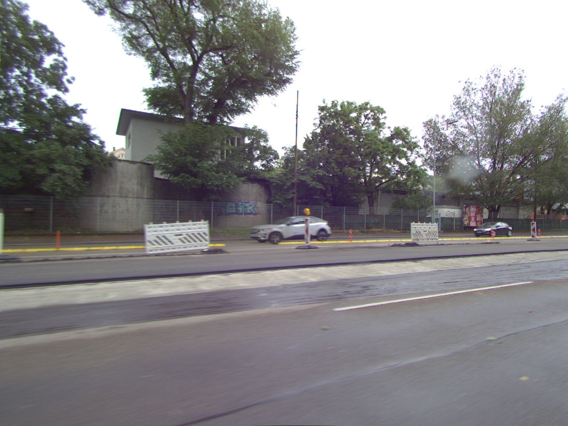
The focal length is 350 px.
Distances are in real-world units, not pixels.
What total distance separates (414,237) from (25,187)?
80.8ft

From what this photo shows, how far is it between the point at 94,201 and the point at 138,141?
10854 mm

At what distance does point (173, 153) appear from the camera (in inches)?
1030

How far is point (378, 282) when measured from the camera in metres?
7.83

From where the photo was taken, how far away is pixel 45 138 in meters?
22.0

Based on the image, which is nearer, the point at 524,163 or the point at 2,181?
the point at 2,181

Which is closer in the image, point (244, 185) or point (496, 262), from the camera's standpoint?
point (496, 262)

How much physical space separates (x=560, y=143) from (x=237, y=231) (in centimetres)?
4361

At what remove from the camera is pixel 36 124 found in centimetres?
2225

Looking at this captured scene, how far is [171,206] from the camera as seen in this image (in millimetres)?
28885

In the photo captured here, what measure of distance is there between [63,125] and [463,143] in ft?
143

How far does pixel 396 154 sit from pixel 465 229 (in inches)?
595

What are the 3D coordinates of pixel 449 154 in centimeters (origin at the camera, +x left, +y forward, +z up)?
(-2324, 4808, 785)

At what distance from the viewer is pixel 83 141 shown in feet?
75.4

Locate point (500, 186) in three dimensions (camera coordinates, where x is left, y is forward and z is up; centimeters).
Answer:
(-2446, 3858, 284)

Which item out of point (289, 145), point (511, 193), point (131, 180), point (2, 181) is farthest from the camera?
point (511, 193)

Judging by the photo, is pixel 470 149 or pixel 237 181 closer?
pixel 237 181

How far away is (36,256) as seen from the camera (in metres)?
9.81

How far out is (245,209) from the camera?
28.9 m

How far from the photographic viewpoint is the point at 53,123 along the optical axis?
960 inches

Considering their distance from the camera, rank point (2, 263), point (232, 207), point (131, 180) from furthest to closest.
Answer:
point (232, 207), point (131, 180), point (2, 263)

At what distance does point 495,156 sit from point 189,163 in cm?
3530

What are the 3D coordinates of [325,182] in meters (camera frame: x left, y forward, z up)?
(-4.04, 33.38, 2.83)
